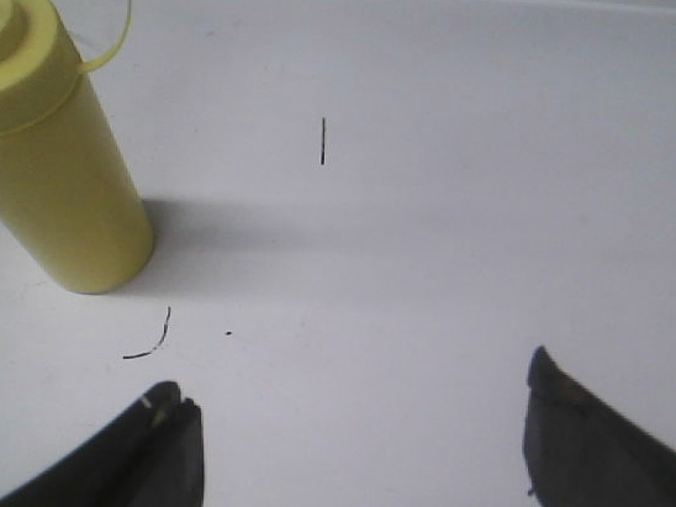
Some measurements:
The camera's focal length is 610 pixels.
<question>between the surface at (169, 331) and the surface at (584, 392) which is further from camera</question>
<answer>My answer is the surface at (169, 331).</answer>
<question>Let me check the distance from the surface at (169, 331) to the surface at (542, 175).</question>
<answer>My estimate is 25.6 cm.</answer>
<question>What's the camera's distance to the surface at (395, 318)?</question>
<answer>Around 35.1 cm.</answer>
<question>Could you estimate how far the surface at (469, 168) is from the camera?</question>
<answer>Depth: 40.2 cm.</answer>
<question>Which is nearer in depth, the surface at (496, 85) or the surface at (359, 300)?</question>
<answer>The surface at (359, 300) is closest.</answer>
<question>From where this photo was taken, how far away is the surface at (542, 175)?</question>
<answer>Its depth is about 40.3 cm.</answer>
